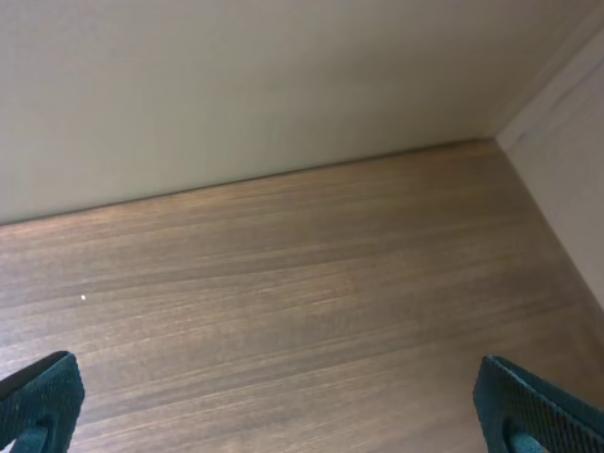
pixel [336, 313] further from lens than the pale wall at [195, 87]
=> yes
